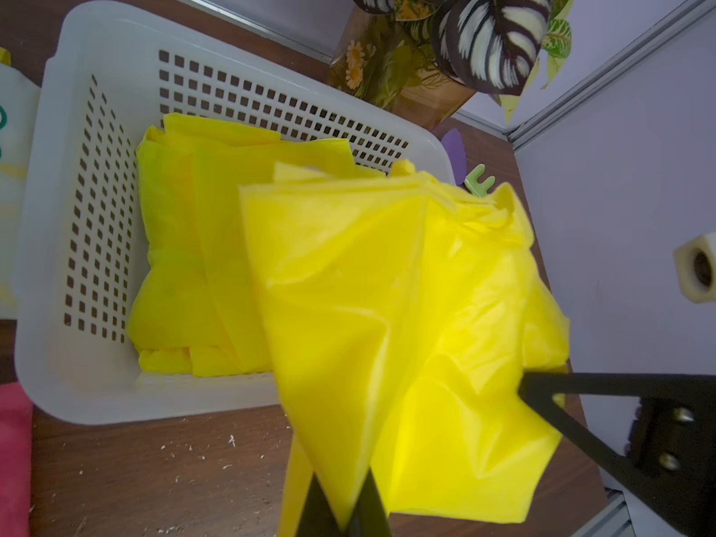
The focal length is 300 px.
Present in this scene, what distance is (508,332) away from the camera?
16.1 centimetres

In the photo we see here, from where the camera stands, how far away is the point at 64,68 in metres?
0.189

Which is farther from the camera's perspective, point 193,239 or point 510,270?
point 193,239

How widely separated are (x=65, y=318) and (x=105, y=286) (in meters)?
0.050

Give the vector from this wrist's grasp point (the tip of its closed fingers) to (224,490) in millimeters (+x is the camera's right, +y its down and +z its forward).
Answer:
(-112, 124, 154)

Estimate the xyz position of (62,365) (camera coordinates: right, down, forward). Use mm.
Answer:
(-154, 47, 148)

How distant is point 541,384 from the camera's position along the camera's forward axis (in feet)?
0.545

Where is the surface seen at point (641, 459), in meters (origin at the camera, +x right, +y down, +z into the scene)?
(0.140, 0.089, 0.149)

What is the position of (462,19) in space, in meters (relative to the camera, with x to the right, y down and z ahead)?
(0.070, -0.156, 0.218)

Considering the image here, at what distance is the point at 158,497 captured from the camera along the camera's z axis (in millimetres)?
221

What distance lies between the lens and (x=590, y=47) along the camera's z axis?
592 millimetres

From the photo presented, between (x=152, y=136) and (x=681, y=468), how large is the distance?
40.9 centimetres

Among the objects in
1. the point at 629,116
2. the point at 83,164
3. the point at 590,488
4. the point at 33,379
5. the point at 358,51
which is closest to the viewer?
the point at 33,379

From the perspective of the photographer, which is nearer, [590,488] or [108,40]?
[108,40]

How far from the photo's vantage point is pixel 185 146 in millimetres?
272

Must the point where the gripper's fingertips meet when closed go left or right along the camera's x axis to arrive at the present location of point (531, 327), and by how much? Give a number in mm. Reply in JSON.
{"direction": "right", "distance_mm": 100}

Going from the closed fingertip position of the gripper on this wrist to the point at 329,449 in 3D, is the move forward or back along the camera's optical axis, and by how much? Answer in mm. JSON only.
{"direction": "back", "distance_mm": 22}

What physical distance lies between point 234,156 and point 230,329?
15.2 centimetres

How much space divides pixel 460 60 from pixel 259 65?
0.164 meters

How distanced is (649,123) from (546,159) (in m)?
0.166

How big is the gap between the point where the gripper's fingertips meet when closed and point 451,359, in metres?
0.085

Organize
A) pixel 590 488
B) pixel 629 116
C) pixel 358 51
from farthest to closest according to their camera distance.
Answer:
pixel 629 116, pixel 590 488, pixel 358 51

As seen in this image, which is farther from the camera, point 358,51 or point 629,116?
point 629,116

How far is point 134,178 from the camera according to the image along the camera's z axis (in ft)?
0.872

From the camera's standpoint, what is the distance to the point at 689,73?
546 millimetres

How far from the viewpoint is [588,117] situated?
65.8 centimetres

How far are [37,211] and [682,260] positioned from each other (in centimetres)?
35.4
